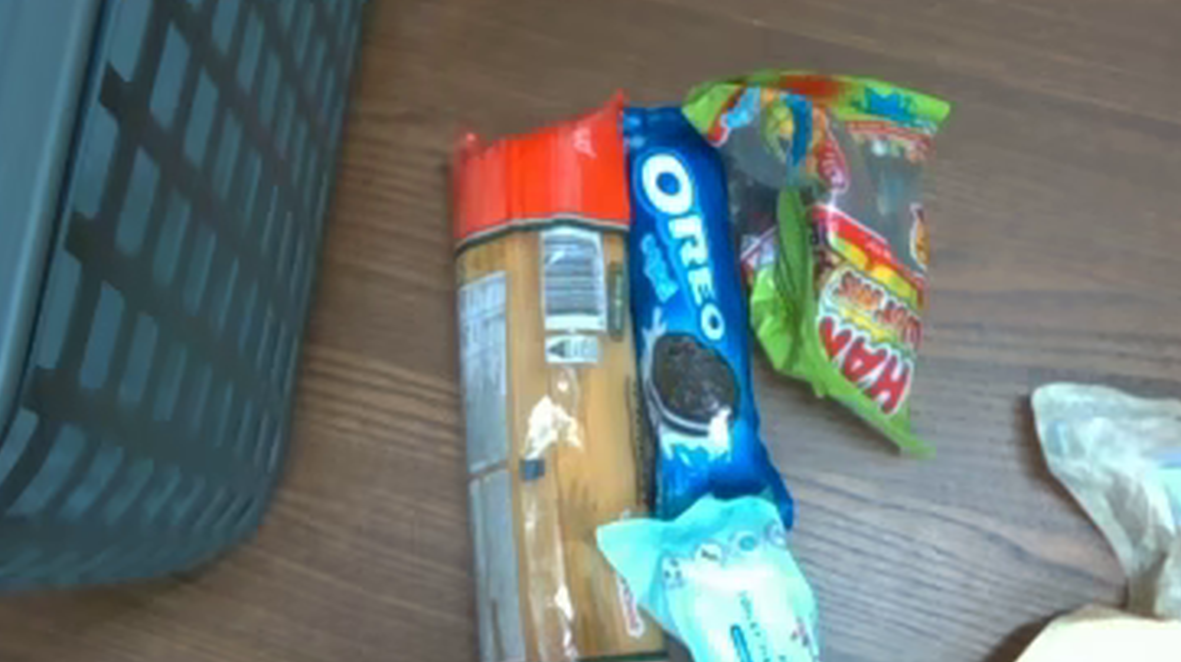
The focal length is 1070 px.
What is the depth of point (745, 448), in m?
0.44
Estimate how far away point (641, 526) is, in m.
0.42
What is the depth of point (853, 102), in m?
0.47
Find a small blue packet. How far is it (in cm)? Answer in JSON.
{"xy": [686, 298], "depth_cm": 44.8}
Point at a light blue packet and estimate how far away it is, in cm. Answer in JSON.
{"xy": [709, 565], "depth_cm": 40.6}
